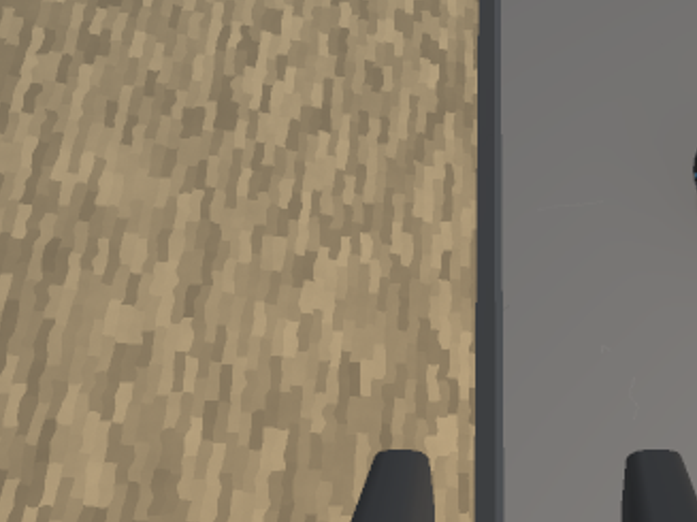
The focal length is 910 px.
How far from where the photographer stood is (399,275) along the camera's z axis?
3.230 feet

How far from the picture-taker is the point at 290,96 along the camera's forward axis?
106.4cm

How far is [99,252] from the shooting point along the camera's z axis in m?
0.956

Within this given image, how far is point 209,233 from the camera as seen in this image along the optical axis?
979 mm

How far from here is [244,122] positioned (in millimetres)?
1041
